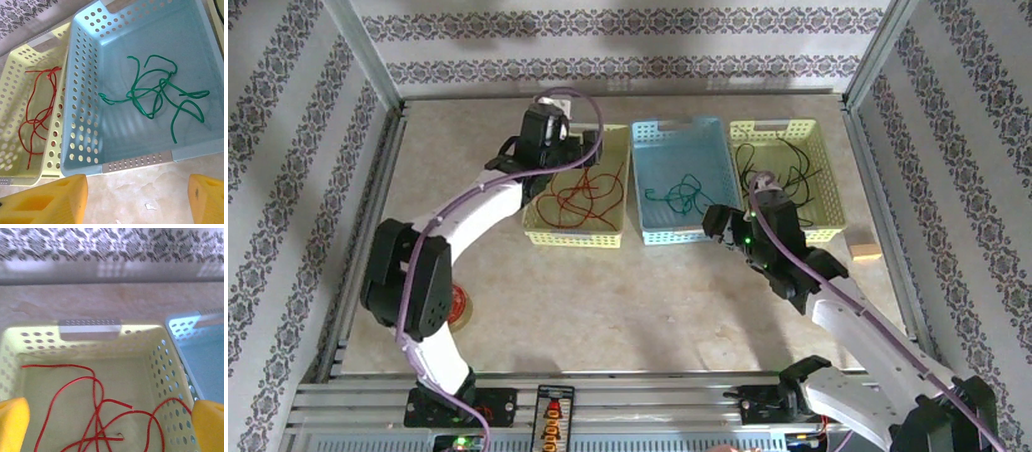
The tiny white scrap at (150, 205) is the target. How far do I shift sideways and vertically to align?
Right: 1.8 cm and down: 14.4 cm.

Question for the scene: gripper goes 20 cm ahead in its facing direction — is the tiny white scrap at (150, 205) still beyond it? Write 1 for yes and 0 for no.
0

